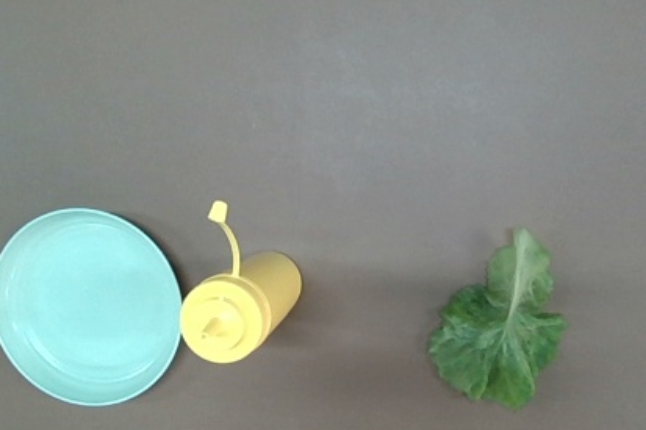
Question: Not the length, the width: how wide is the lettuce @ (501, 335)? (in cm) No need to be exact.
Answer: approx. 11 centimetres

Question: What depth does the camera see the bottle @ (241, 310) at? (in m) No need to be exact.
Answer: approx. 0.43 metres

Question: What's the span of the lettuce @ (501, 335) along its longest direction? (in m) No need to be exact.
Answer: approx. 0.16 metres

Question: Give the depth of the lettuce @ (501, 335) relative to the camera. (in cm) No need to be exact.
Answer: approx. 56 centimetres

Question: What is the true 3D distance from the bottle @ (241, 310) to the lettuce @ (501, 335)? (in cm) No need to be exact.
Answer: approx. 26 centimetres

